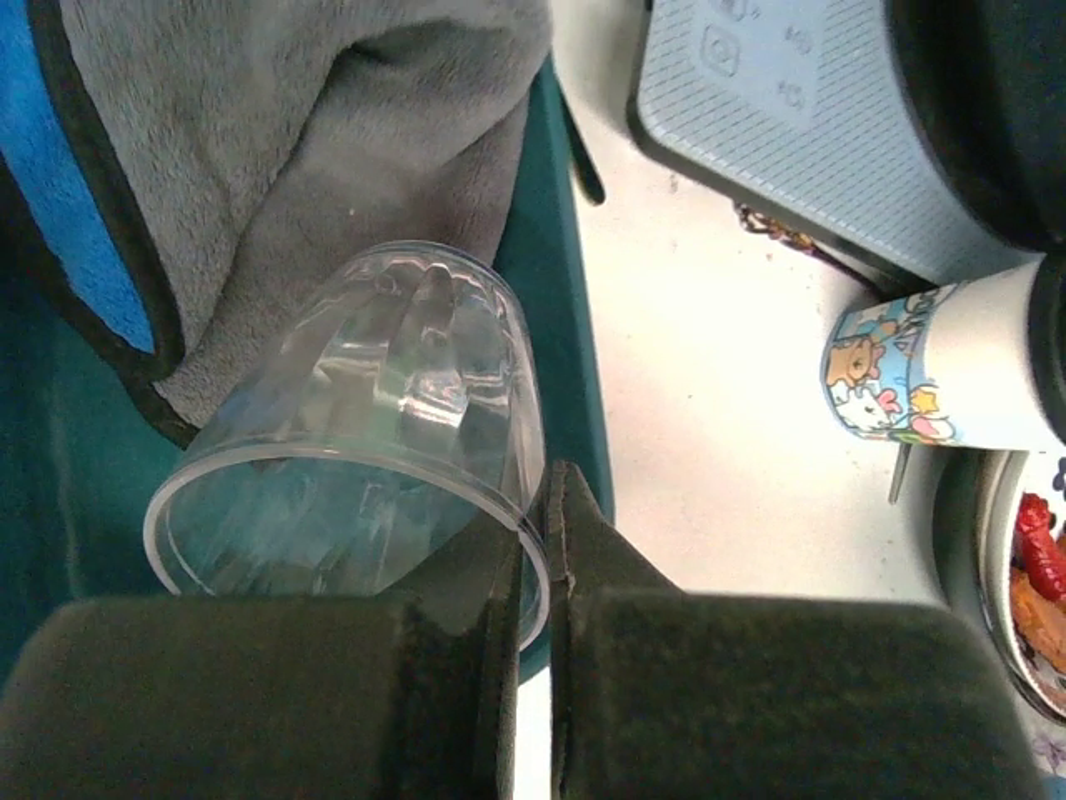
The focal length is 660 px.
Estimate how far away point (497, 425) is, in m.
0.126
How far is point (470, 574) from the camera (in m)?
0.085
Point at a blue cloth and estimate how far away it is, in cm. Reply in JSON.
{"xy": [35, 149], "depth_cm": 15.9}
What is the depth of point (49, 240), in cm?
16.9
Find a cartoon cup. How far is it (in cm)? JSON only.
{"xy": [953, 365], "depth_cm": 26.9}
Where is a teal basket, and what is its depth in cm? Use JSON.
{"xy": [84, 465], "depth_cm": 19.3}
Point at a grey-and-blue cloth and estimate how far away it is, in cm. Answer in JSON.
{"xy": [205, 150], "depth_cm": 17.4}
